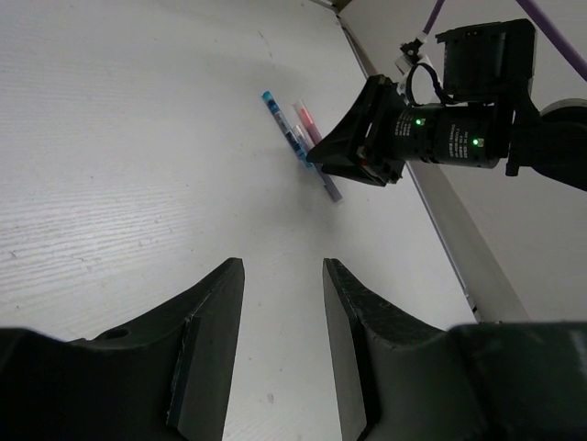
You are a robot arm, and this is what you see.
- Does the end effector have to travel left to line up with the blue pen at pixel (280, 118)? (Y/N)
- Y.
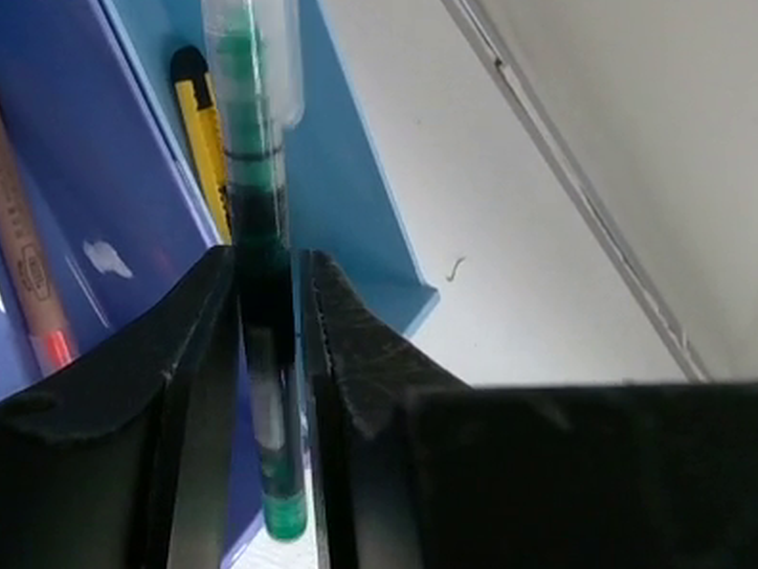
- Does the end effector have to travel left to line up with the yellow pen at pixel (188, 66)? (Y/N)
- Y.
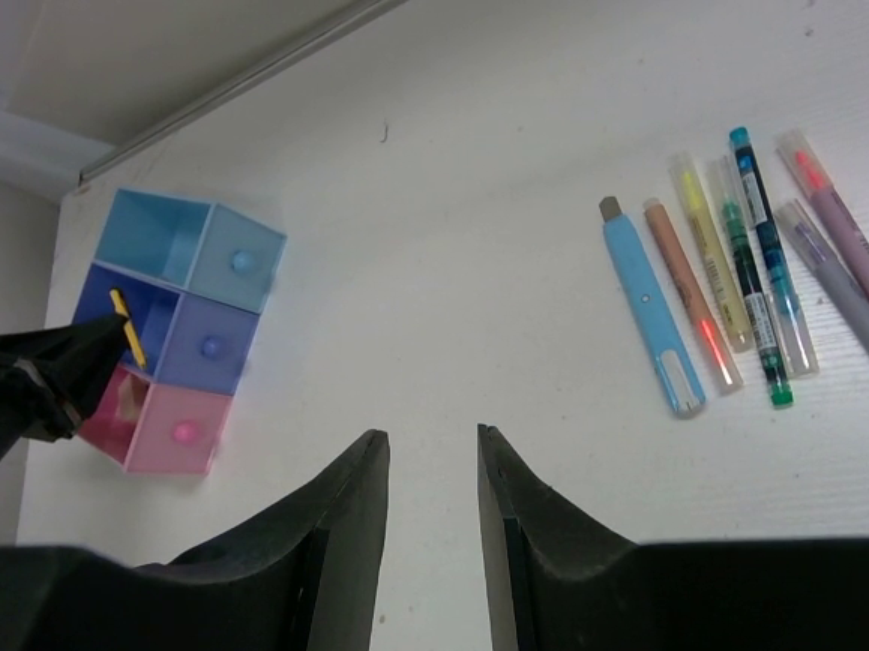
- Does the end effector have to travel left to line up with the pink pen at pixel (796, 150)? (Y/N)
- N.
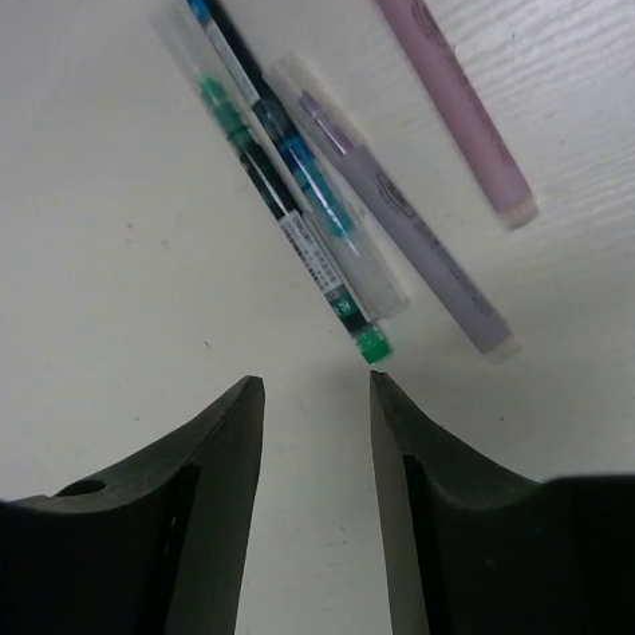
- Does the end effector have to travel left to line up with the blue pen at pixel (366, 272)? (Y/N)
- N.
